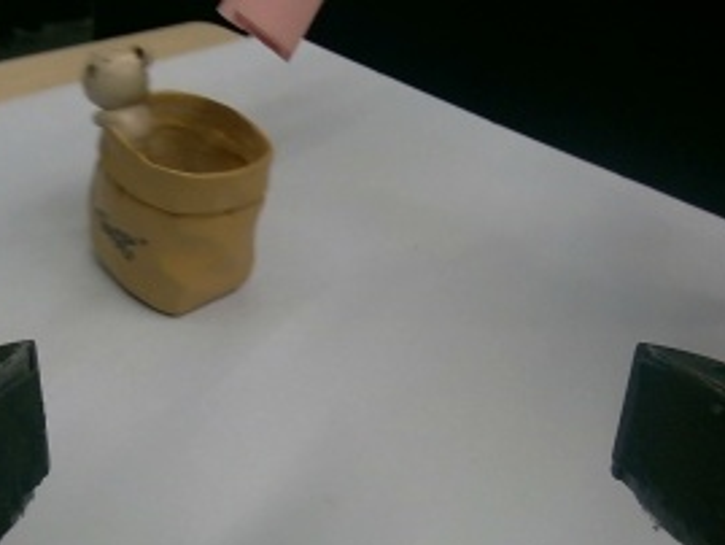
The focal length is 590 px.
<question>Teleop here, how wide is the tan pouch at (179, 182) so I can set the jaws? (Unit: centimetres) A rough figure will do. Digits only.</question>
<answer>7</answer>
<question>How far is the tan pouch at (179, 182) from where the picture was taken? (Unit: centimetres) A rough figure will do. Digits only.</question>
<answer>23</answer>
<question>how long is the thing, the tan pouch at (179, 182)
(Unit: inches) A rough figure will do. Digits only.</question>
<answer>4</answer>
